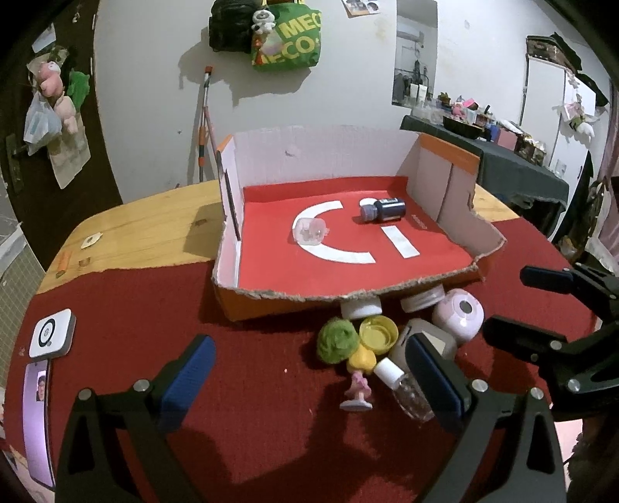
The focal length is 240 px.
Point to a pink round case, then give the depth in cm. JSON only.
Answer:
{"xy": [459, 314], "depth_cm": 16.1}

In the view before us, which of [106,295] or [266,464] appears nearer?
[266,464]

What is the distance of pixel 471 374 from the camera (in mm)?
145

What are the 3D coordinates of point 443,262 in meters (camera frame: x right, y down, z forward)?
(0.143, -0.005, 0.226)

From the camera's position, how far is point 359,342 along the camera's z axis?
154 millimetres

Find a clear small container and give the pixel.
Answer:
[310, 231]

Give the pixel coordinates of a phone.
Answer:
(37, 418)

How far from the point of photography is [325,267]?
8.99 inches

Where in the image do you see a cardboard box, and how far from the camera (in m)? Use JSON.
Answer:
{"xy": [325, 147], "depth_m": 0.297}

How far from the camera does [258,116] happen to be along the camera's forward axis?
3.463 ft

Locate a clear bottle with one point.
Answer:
(406, 389)

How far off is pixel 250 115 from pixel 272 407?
4.289 feet

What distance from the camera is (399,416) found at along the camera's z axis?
13.0 centimetres

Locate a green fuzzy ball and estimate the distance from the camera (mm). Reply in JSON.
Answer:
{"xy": [336, 341], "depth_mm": 147}

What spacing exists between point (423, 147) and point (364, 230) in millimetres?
172

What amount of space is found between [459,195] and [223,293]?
28.7 centimetres

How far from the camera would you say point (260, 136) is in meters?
0.27

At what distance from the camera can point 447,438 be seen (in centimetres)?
11.2

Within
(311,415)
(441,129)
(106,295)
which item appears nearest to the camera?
(311,415)

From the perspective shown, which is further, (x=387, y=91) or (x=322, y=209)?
(x=387, y=91)

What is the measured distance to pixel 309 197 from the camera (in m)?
0.34

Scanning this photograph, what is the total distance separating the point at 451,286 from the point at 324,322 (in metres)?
0.14

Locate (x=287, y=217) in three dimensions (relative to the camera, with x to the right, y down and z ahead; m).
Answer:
(-0.028, -0.065, 0.299)
